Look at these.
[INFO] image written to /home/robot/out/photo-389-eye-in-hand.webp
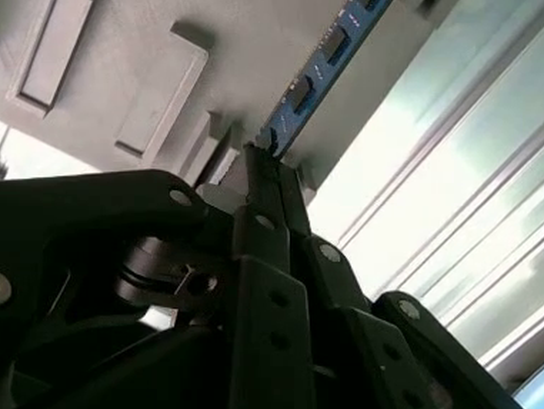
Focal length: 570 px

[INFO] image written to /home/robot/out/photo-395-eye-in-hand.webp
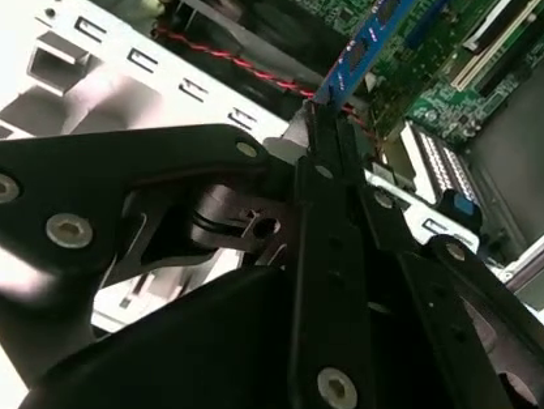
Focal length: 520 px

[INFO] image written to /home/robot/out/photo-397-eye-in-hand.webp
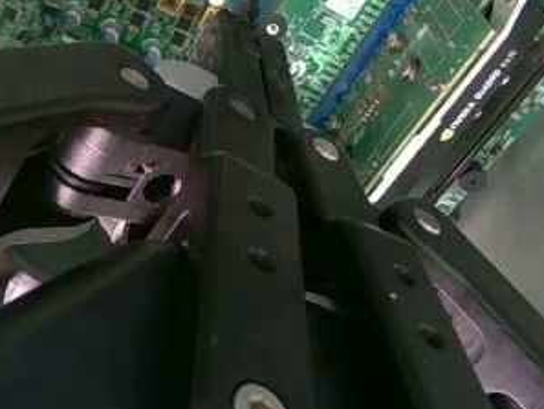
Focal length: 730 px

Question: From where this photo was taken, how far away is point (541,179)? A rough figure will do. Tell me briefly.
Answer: From the lens, point (541,179) is about 31 cm away.

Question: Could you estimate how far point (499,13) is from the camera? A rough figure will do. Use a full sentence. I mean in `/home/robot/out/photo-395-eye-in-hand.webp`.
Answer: The estimated depth of point (499,13) from the camera is 26 cm.

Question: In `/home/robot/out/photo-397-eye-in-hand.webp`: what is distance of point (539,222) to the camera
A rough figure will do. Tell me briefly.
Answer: Judging by eye, point (539,222) is 30 cm from the camera.

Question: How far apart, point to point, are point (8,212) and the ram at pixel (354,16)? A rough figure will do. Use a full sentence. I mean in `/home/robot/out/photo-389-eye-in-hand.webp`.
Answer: The actual distance between point (8,212) and the ram at pixel (354,16) is close to 11 cm.

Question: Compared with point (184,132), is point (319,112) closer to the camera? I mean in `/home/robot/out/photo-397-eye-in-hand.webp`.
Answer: No

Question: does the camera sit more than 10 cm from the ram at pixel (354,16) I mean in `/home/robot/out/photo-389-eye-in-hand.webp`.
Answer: Yes

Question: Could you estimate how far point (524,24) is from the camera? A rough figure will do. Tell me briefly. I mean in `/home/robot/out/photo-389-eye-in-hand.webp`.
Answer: Point (524,24) lies at roughly 23 cm from the camera.

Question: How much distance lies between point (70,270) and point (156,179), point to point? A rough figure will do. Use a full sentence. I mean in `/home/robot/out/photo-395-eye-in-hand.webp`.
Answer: The direct distance between point (70,270) and point (156,179) works out to 3 cm.

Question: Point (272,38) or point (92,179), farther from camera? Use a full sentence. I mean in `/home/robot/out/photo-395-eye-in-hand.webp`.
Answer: Given point (272,38) and point (92,179), the farther one from the lens is point (272,38).

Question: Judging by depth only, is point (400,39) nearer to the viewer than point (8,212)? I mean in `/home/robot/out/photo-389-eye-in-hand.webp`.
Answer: No

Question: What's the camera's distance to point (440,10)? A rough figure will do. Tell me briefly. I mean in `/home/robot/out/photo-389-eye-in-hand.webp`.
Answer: Point (440,10) appears at a camera distance of 20 cm.

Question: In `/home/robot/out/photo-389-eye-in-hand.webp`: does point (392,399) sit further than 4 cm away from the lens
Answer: Yes

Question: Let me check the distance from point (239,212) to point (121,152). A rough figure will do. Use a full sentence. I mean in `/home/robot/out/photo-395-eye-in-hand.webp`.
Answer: A string stretched from point (239,212) to point (121,152) would measure 3 cm.

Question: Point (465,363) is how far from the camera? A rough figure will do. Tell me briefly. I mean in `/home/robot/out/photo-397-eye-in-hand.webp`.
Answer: The depth of point (465,363) is 9 cm.

